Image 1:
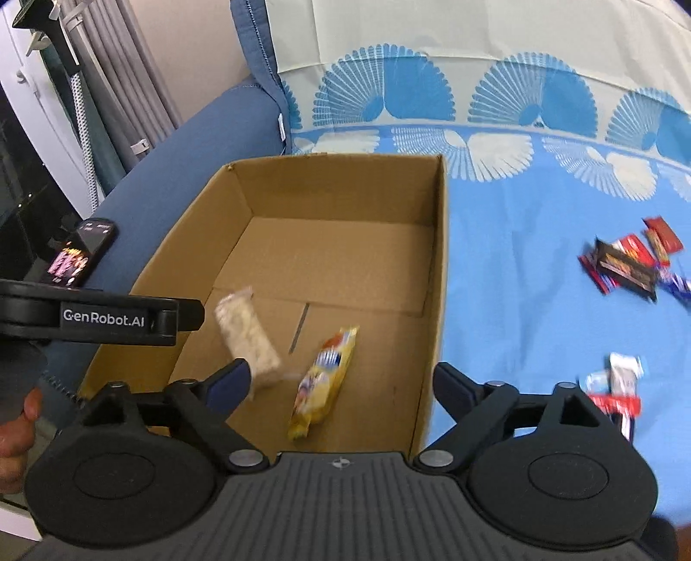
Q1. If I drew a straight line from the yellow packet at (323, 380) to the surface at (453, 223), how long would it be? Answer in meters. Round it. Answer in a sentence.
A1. The estimated distance from the surface at (453, 223) to the yellow packet at (323, 380) is 0.29 m.

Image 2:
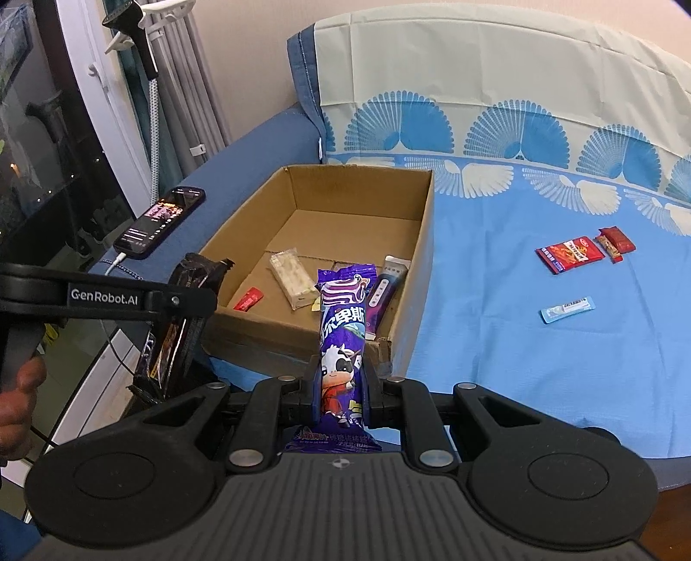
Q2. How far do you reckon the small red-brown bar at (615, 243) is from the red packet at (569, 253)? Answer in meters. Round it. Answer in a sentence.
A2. The Euclidean distance from the small red-brown bar at (615, 243) to the red packet at (569, 253) measures 0.13 m.

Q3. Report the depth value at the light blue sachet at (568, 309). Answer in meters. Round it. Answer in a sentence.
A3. Seen from the camera, the light blue sachet at (568, 309) lies at a depth of 0.40 m.

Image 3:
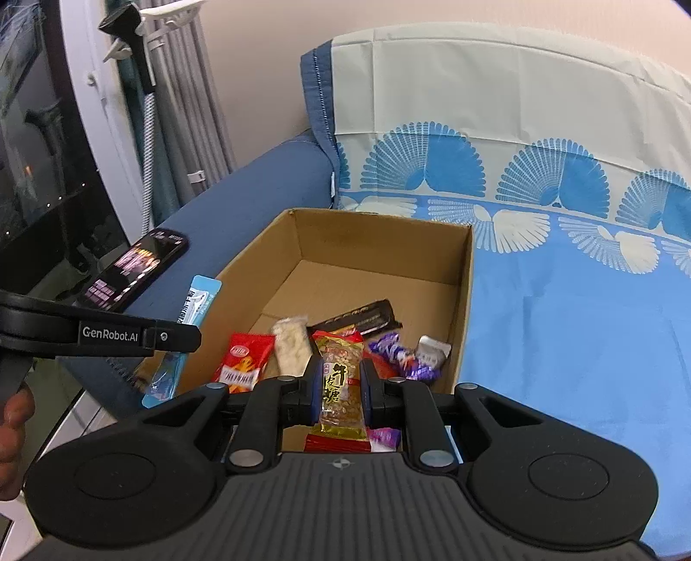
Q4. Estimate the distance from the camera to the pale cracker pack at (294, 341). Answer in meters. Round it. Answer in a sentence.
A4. The range from the camera to the pale cracker pack at (294, 341) is 0.38 m.

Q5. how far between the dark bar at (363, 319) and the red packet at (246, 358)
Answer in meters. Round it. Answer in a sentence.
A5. The distance of the dark bar at (363, 319) from the red packet at (246, 358) is about 0.15 m.

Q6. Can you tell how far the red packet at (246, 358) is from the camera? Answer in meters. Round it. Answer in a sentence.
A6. The camera is separated from the red packet at (246, 358) by 0.38 m.

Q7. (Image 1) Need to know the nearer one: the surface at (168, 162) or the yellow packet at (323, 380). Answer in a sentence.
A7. Weighing the surface at (168, 162) against the yellow packet at (323, 380) for camera distance, the nearer is the yellow packet at (323, 380).

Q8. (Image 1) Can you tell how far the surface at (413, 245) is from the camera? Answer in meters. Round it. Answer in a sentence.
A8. The distance between the lens and the surface at (413, 245) is 0.38 m.

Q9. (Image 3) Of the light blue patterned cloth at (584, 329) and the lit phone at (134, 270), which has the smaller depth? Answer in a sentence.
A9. Of the light blue patterned cloth at (584, 329) and the lit phone at (134, 270), the shallower in depth is the lit phone.

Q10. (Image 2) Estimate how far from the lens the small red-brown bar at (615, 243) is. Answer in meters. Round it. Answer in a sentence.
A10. The small red-brown bar at (615, 243) sits 0.46 m from the camera.

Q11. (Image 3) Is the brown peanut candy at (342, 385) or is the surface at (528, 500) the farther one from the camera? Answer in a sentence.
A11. In terms of distance to the camera, between the brown peanut candy at (342, 385) and the surface at (528, 500) the larger belongs to the brown peanut candy at (342, 385).

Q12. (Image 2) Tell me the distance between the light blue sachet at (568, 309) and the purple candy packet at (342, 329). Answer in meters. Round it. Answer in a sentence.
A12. The distance of the light blue sachet at (568, 309) from the purple candy packet at (342, 329) is about 0.43 m.

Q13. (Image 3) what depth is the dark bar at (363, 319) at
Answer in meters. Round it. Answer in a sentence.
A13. The z-distance from the camera to the dark bar at (363, 319) is 0.41 m.

